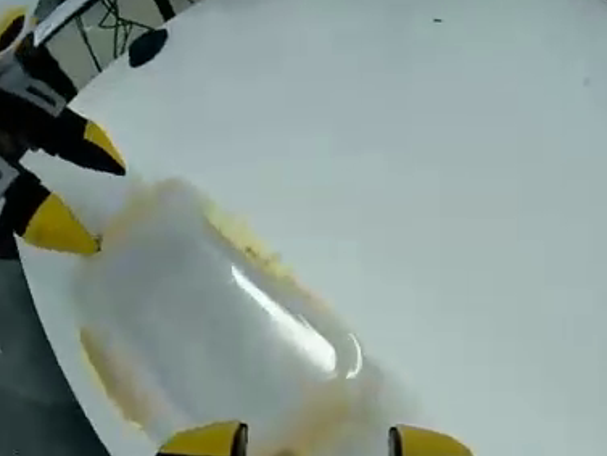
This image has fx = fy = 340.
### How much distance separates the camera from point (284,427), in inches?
7.3 in

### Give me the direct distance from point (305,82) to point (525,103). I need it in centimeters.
22.8 cm

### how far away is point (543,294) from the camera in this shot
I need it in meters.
0.186 m

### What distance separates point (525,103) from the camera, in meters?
0.267 m

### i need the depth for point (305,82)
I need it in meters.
0.337 m

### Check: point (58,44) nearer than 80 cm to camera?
No

